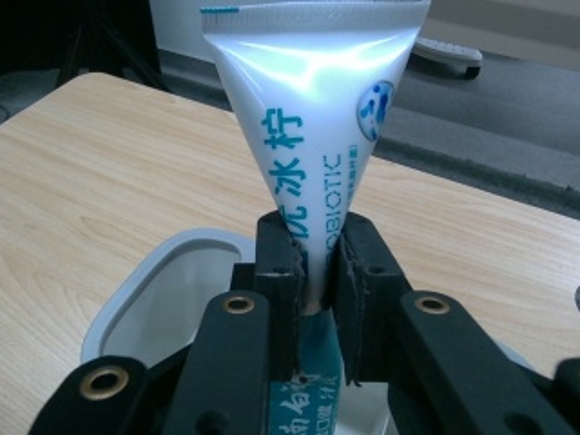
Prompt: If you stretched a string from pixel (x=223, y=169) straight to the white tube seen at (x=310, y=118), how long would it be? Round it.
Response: ~11 inches

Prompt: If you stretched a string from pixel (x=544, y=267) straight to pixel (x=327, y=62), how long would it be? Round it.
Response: ~12 inches

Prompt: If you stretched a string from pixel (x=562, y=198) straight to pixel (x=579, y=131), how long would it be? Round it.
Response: ~16 inches

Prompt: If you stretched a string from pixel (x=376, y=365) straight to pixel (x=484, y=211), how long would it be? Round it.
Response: ~12 inches

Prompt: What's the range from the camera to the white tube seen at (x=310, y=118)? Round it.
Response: ~3 inches

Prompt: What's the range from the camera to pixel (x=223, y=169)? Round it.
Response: ~14 inches

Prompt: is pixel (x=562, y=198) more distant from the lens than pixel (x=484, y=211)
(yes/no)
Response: yes

